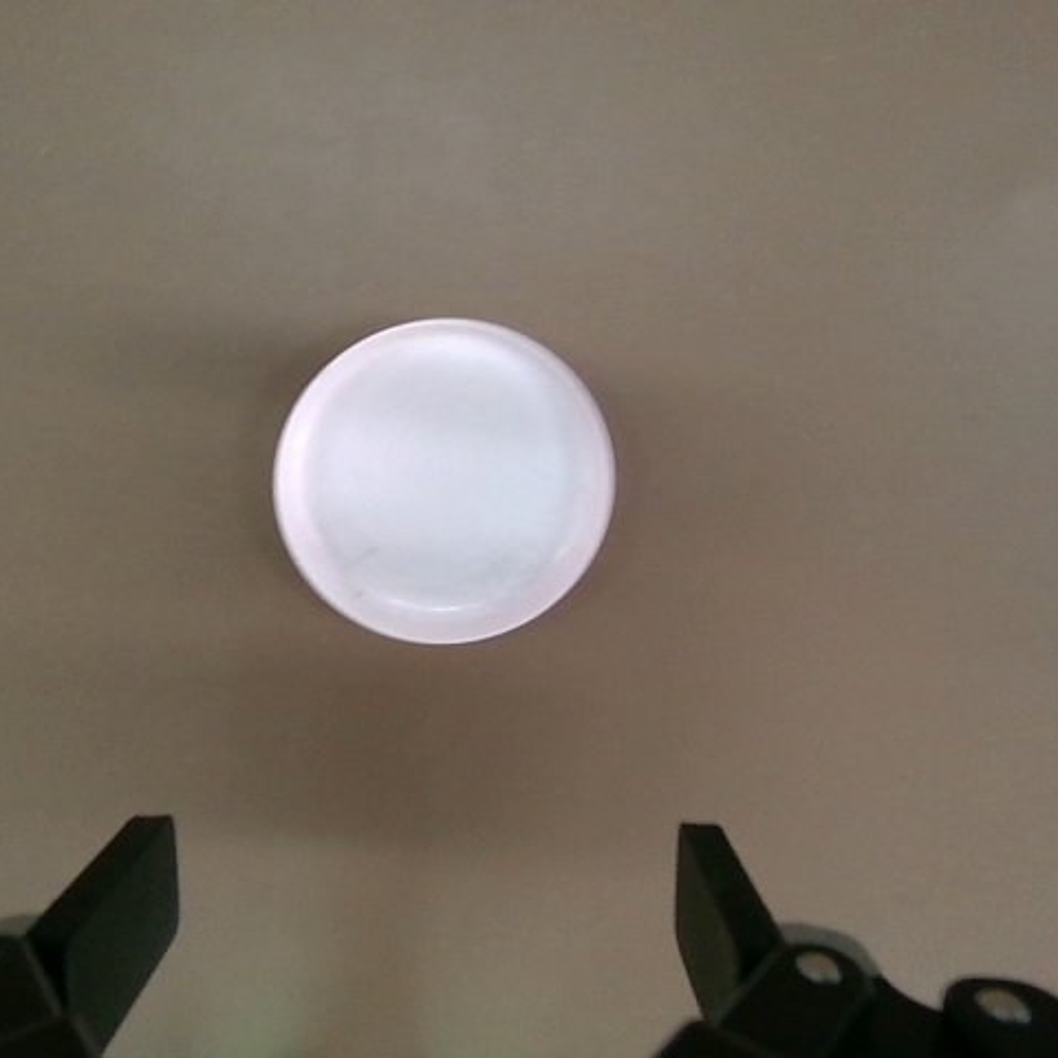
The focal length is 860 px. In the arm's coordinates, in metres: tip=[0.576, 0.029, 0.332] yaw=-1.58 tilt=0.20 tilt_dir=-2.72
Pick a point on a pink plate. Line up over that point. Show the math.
Pink plate: at (444, 483)
Where the gripper would land: (415, 468)
Error right in the image ≈ 0.016 m
Error up in the image ≈ -0.010 m
Image right, in the arm's axes = (cos(yaw), sin(yaw)) = (cos(-1.58), sin(-1.58)) = (-0.009, -1.000)
Image up, in the arm's axes = (-sin(yaw), cos(yaw)) = (1.000, -0.009)
Move = error right × image right + error up × image up = 0.016 × (-0.009, -1.000) + (-0.010) × (1.000, -0.009) = (-0.010, -0.016) m
New position = tip + move = (0.576, 0.029) + (-0.010, -0.016) = (0.566, 0.013) m
Distance to move = √((-0.010)² + (-0.016)²) = 0.019 m
Already lined up (within 0.02 m)? 0.019 < 0.02, so yes
